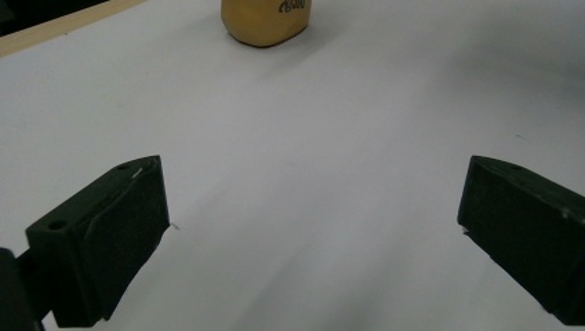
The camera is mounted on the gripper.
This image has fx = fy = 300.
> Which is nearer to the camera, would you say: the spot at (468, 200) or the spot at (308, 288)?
The spot at (468, 200).
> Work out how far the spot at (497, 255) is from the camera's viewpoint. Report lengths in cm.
8.2 cm.
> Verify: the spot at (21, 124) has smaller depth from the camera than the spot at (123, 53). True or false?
True.
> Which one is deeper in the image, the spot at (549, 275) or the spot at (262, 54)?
The spot at (262, 54).
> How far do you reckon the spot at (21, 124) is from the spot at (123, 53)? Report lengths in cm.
10.1 cm.
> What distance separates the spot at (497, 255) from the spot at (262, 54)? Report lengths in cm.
23.3 cm.
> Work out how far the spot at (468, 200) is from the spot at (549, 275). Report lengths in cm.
2.7 cm.
